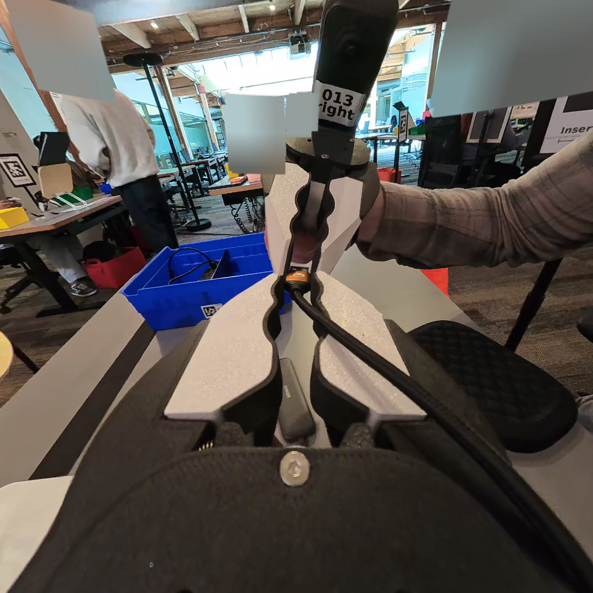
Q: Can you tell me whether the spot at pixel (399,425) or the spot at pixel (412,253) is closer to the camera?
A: the spot at pixel (399,425)
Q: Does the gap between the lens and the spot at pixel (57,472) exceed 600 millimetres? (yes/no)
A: no
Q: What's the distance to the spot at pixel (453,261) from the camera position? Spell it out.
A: three hundred forty-eight millimetres
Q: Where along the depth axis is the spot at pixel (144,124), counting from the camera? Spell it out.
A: one thousand eight hundred four millimetres
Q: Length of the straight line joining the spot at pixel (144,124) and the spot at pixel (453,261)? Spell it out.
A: two thousand three hundred two millimetres
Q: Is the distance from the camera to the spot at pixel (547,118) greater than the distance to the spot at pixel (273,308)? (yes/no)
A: yes
